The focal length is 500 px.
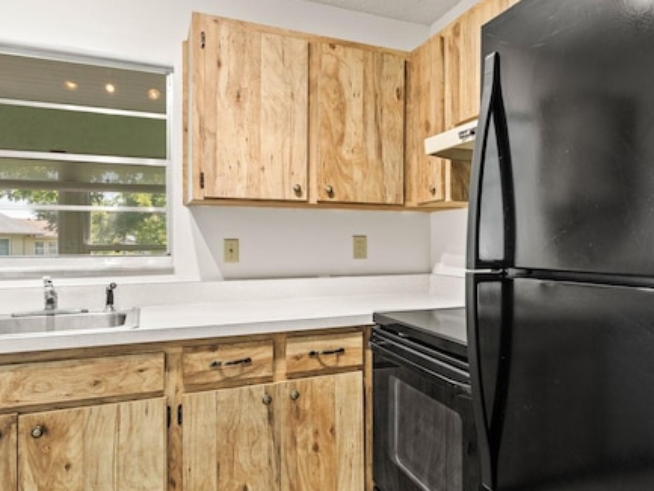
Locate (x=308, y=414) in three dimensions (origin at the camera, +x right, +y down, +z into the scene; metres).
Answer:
(-0.07, 0.66, 1.92)

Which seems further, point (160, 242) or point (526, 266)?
point (160, 242)

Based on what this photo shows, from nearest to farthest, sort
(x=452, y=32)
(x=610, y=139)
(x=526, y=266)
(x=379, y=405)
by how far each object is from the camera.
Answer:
(x=610, y=139) → (x=526, y=266) → (x=379, y=405) → (x=452, y=32)

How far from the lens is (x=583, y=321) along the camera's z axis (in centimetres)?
80

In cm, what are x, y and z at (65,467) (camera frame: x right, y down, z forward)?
(-83, 71, 163)

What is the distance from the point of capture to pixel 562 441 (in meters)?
0.83

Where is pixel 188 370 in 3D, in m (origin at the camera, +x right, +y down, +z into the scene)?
(-0.49, 0.45, 1.79)

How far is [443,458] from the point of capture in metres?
1.39

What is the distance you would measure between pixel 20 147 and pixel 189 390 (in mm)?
1414

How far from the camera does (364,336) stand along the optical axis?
2007mm

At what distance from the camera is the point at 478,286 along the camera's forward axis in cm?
102

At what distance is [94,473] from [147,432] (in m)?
0.19

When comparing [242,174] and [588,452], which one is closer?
[588,452]

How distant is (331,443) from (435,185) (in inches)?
48.2

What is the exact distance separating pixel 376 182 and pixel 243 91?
731mm

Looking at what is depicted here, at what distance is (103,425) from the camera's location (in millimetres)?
1679

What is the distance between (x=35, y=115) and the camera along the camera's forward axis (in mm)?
2404

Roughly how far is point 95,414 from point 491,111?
153cm

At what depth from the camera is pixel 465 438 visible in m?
1.25

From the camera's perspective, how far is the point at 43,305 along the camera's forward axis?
2.21 metres

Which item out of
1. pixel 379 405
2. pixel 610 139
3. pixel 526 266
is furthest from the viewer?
pixel 379 405

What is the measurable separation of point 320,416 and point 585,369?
1316 millimetres

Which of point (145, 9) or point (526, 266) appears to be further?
point (145, 9)
